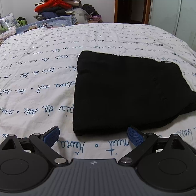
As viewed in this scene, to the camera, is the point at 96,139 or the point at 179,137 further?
the point at 96,139

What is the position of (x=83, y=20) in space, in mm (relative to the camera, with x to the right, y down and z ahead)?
(-278, -1543, 1867)

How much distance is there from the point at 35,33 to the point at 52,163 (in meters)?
0.849

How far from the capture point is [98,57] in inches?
10.67

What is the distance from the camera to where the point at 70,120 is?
0.592ft

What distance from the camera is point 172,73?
238mm

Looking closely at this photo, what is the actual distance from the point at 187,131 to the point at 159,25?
1566 mm

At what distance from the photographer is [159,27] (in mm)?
1140

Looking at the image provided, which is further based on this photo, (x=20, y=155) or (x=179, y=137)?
(x=179, y=137)

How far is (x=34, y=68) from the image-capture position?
0.954 ft

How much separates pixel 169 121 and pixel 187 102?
5.9cm

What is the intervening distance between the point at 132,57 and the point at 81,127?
9.17 inches

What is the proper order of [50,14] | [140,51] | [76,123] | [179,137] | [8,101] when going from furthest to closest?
[50,14] → [140,51] → [8,101] → [76,123] → [179,137]

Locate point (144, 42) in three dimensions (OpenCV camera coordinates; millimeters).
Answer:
(213, -254, 437)

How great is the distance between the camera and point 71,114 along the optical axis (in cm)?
18.9

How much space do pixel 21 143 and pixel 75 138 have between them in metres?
0.092

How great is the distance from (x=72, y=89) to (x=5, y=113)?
0.530 ft

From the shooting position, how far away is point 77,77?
215 millimetres

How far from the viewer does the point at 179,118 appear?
180 mm

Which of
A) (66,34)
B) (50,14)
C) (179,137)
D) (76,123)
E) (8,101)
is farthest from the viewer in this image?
(50,14)

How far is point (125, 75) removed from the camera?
0.754ft

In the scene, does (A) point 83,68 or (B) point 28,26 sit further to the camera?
(B) point 28,26

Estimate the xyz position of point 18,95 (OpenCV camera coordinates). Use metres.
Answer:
(-0.187, -0.007, 0.221)
